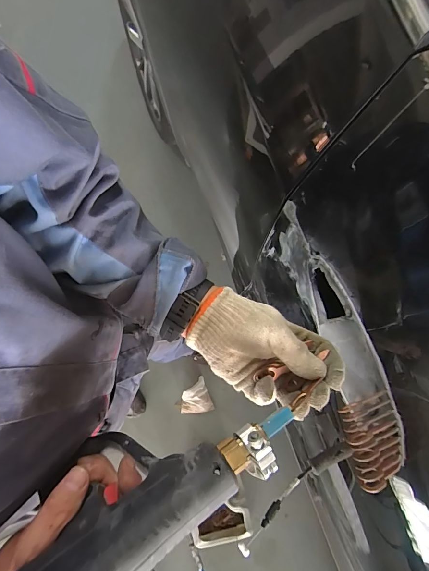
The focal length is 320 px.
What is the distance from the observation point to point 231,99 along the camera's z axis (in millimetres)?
1164

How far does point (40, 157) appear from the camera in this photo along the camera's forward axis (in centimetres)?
20.8

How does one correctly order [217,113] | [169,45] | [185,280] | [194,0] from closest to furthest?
[185,280] → [194,0] → [169,45] → [217,113]

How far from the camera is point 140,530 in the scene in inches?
8.20

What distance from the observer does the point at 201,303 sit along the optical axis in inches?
12.50

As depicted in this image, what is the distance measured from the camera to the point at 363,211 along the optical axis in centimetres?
31.9

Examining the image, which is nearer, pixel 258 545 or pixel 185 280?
pixel 185 280

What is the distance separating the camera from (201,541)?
1167 mm

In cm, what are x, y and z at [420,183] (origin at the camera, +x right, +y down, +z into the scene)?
(40.1, -19.9, 63.0)

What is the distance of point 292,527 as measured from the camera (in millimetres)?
1256

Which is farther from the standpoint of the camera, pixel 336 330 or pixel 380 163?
pixel 380 163

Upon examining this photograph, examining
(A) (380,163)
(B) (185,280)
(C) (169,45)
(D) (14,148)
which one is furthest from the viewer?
(C) (169,45)

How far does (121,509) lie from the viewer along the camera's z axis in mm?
227

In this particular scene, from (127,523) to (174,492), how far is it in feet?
0.12

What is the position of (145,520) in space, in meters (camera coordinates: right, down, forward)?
(-0.047, 0.160, 0.213)

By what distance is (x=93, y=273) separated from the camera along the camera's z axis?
0.31 meters

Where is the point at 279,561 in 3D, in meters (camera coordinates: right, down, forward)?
(0.250, 1.057, 1.203)

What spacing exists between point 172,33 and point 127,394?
1151 mm

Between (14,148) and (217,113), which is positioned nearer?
(14,148)

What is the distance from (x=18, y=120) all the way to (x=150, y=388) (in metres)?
1.24

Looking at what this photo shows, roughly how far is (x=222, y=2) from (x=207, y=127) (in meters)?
0.39

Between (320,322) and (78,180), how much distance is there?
0.32 m

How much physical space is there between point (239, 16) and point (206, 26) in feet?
0.39
